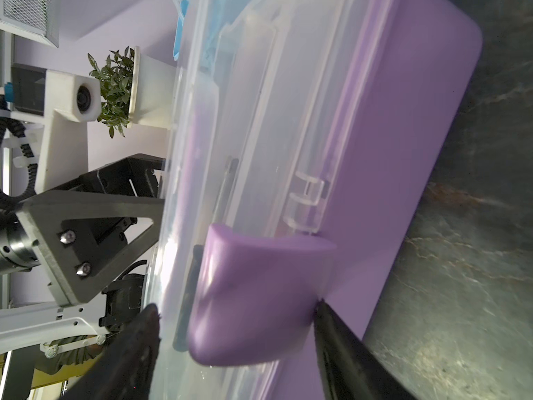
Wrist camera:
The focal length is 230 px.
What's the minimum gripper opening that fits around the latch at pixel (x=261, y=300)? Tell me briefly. 4.5 centimeters or so.
